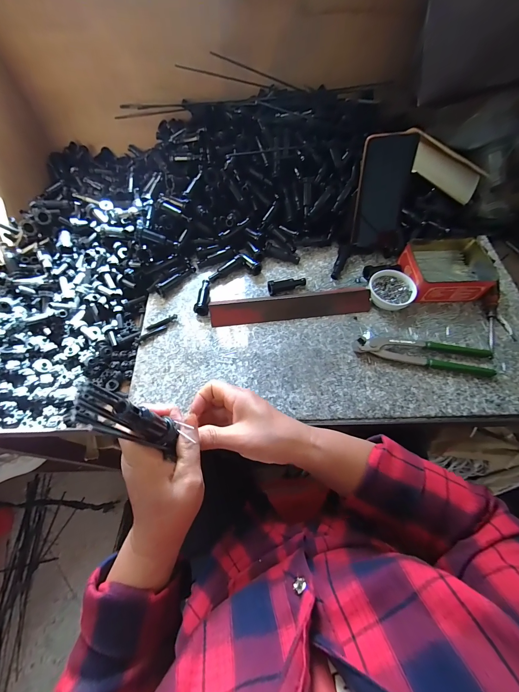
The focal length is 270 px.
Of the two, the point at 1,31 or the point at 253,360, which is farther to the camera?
the point at 1,31

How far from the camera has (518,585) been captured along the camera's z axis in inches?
8.17

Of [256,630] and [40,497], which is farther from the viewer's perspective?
[40,497]

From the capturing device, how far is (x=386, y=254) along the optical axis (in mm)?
517

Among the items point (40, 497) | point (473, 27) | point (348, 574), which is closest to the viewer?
point (348, 574)

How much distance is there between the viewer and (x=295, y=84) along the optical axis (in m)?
0.533

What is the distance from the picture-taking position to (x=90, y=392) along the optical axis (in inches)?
16.20

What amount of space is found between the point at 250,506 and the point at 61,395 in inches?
13.34

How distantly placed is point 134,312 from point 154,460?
12.79 inches

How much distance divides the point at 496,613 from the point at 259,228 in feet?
1.789

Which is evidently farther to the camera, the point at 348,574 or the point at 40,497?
the point at 40,497

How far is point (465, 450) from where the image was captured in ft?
2.495

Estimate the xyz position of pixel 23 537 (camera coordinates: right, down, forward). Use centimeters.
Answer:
(-85.9, 69.7, 99.6)

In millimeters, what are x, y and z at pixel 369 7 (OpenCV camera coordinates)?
(177, -546, 441)

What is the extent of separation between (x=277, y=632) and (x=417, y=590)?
0.110 meters

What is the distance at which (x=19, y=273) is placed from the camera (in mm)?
463

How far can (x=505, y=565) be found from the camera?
224 millimetres

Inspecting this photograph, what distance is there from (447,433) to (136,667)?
0.856 m

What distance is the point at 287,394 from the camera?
1.277ft

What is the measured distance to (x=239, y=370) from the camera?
40.6 centimetres

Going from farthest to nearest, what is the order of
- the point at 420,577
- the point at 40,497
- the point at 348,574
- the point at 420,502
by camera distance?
the point at 40,497
the point at 420,502
the point at 348,574
the point at 420,577

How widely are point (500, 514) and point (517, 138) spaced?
68.0cm

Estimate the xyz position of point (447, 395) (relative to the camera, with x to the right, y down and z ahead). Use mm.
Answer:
(268, 70, 390)
